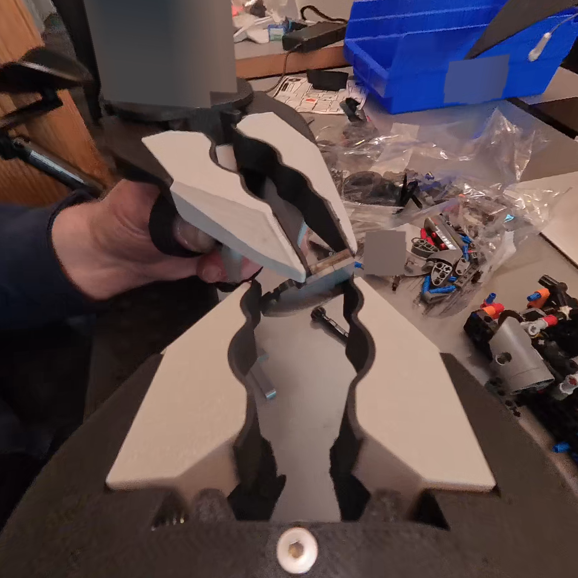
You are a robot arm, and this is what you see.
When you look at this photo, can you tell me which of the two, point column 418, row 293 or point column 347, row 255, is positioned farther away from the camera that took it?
point column 418, row 293
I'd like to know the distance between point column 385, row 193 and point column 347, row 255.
approx. 24.7cm
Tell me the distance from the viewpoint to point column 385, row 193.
approx. 34.1cm
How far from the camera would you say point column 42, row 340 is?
approx. 35.9cm
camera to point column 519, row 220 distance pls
approx. 31.2cm
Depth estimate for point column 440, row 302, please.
approx. 29.1cm
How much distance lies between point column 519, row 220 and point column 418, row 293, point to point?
approx. 11.7cm
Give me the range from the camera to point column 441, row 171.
approx. 38.1cm
